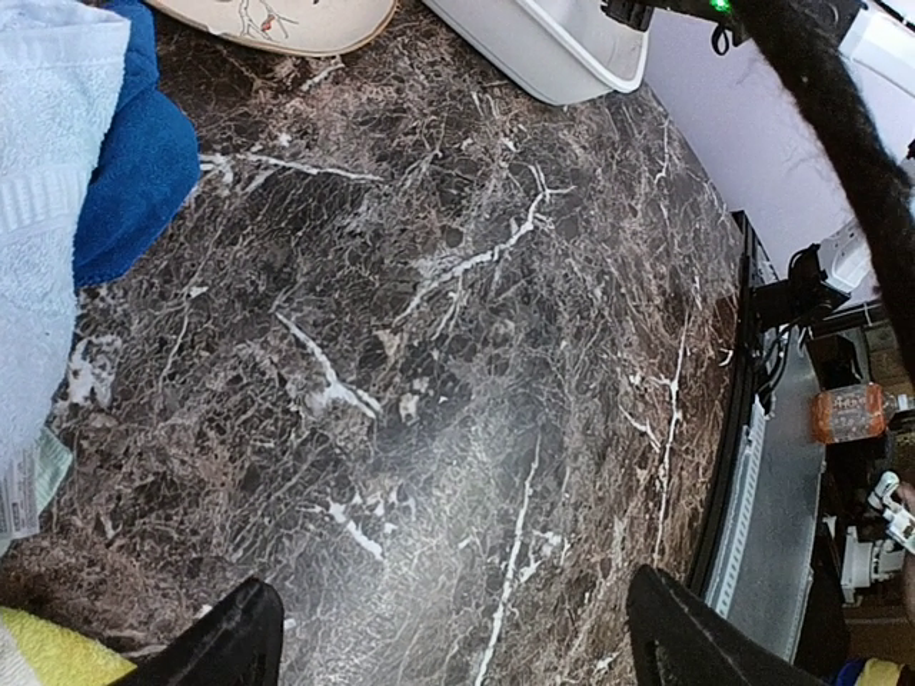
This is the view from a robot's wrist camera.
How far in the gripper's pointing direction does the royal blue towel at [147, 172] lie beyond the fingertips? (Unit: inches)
Around 4.7 inches.
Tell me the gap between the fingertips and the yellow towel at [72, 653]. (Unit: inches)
Around 5.5 inches.
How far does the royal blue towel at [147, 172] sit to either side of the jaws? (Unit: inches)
4.9 inches to the left.
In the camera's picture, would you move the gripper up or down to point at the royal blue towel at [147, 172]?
Up.
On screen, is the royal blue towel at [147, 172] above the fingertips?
Yes.
